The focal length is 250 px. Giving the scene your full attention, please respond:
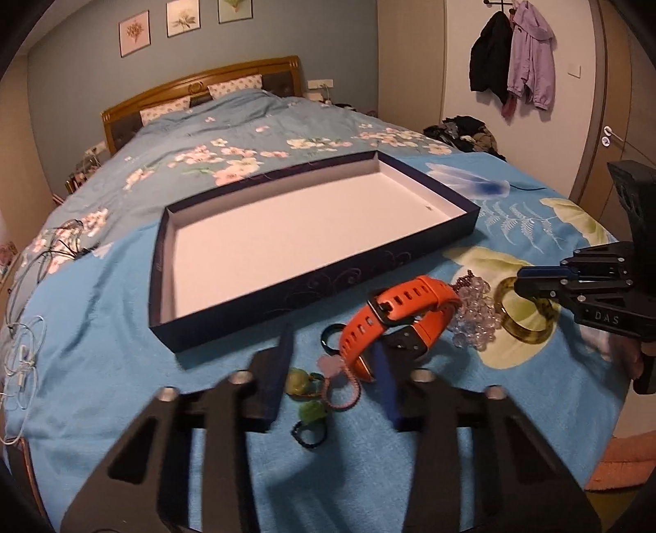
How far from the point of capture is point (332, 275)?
172 millimetres

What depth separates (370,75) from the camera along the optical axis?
2.041 metres

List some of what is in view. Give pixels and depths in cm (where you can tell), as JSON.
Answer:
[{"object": "open dark blue box", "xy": [261, 282]}, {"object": "orange watch", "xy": [394, 315], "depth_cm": 10.2}, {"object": "wall", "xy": [459, 75], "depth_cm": 128.1}]

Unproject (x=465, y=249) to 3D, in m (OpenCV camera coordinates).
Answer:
(0.129, -0.015, 0.218)

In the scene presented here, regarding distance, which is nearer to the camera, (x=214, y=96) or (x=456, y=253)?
(x=456, y=253)

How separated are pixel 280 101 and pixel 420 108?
1.195 meters

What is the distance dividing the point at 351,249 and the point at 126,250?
0.266m

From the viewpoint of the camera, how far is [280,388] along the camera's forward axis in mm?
79

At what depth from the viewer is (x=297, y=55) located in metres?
1.665

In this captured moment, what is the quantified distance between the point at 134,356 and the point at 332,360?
0.497ft

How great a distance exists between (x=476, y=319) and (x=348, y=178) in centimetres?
24.8

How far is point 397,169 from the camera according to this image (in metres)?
0.314

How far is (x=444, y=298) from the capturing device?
10.9cm

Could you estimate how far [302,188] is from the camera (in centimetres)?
31.4

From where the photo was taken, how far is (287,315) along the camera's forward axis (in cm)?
17.3

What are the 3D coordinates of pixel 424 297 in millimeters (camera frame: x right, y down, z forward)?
(42, 15, 107)

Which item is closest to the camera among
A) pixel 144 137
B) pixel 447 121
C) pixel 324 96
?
pixel 144 137

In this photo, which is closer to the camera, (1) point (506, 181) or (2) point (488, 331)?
(2) point (488, 331)
